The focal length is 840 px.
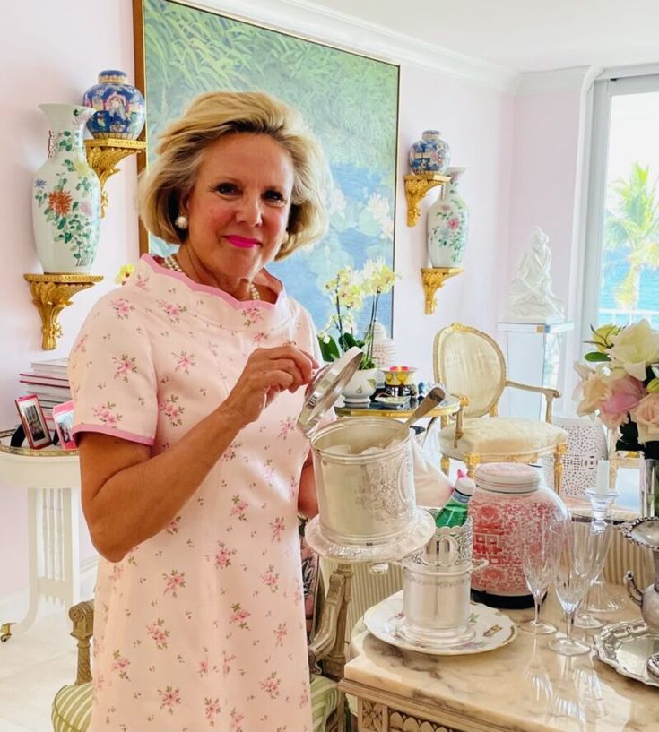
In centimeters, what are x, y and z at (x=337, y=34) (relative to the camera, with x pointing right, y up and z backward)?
(4, 172, -437)

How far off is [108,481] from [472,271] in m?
4.97

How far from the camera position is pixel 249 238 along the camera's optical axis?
1.22 m

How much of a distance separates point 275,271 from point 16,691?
6.99ft

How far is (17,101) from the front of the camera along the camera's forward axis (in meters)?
2.90

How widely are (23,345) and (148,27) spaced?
1356mm

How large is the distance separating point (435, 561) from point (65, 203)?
2130mm

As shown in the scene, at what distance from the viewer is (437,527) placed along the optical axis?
128cm

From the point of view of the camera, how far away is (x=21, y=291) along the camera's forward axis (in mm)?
2977

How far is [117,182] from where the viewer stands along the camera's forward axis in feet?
10.9

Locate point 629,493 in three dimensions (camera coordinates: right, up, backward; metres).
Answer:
(1.83, -0.78, -5.13)

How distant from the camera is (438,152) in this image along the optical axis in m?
4.91

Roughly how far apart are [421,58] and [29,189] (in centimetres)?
288

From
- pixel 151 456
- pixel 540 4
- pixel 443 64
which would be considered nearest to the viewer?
pixel 151 456

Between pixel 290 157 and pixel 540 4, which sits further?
pixel 540 4

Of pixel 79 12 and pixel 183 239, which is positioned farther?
pixel 79 12

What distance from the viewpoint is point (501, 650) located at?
1.25 m

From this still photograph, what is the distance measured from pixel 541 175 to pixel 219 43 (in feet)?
10.1

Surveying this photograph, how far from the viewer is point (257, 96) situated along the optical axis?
1.22 metres

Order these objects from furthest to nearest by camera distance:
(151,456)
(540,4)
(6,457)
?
(540,4)
(6,457)
(151,456)

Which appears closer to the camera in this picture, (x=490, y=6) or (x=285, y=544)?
(x=285, y=544)

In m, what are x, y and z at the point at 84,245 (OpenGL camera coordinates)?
(-0.86, 0.43, -2.96)

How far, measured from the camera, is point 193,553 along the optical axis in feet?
3.80
